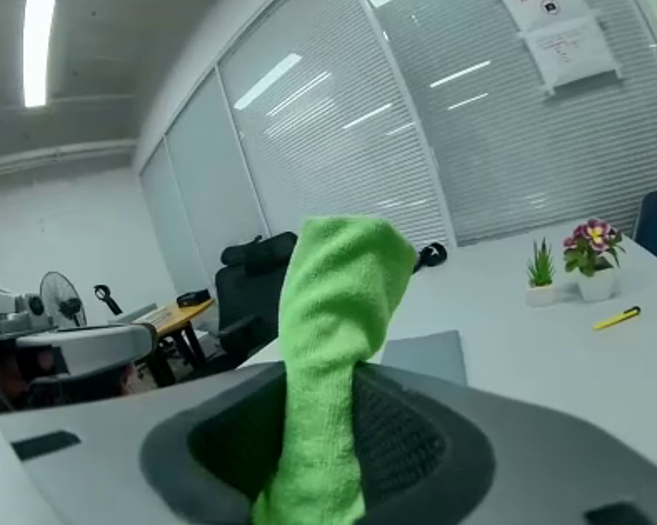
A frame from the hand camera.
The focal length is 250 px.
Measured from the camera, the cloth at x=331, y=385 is 10.3 centimeters away.
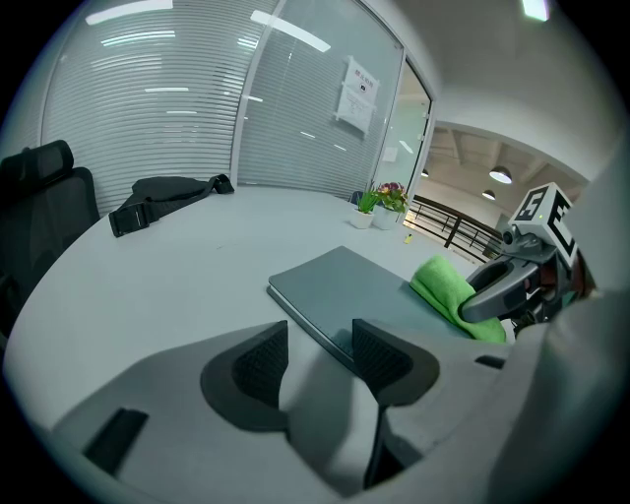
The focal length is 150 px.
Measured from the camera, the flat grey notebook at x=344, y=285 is 15.7 centimeters away.
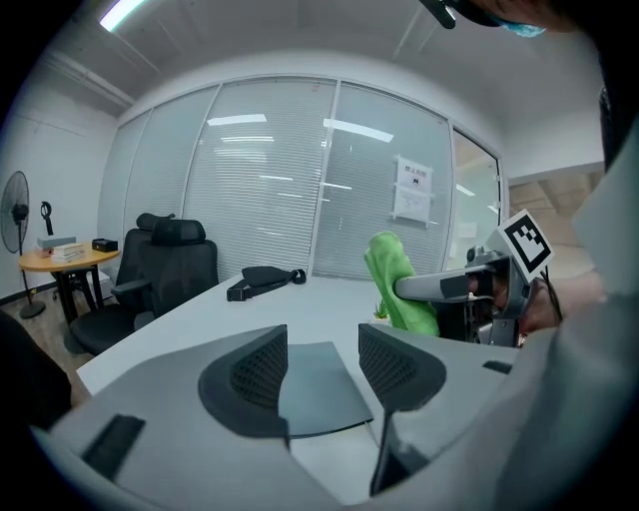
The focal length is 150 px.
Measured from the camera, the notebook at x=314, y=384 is 23.0 centimeters away.
